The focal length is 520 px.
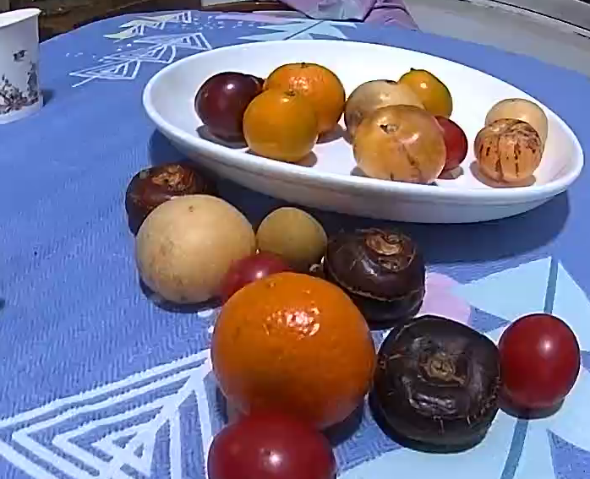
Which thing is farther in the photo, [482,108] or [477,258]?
[482,108]

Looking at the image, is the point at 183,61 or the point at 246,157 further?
the point at 183,61

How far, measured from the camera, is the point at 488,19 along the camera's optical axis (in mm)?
1238

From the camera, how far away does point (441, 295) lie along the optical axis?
204 mm

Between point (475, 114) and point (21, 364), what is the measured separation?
0.33 meters

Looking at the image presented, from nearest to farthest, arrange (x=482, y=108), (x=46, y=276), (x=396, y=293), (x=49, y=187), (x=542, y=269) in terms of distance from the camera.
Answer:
1. (x=396, y=293)
2. (x=46, y=276)
3. (x=542, y=269)
4. (x=49, y=187)
5. (x=482, y=108)

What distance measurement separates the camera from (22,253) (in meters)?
0.21

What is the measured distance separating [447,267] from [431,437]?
97 millimetres

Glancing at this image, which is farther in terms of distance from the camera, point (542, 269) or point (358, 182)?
point (542, 269)

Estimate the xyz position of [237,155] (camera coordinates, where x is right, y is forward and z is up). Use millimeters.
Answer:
(-23, 211, 35)

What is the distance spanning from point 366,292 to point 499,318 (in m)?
0.06

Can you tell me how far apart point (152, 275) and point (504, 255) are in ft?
0.52

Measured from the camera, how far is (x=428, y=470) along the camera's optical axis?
137 mm

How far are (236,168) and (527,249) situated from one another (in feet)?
0.47

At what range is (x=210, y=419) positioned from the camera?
5.89 inches

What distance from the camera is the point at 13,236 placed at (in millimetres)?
226

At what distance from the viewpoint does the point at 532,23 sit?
1189 millimetres

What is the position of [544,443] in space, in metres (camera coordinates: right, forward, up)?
(0.084, 0.147, -0.061)

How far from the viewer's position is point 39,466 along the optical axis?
0.426 feet

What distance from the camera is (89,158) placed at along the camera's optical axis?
11.54 inches

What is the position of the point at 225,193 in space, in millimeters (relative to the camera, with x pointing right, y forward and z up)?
(-34, 258, 23)

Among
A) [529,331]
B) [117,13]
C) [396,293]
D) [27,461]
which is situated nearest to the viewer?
[27,461]

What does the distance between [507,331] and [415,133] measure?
0.338 ft
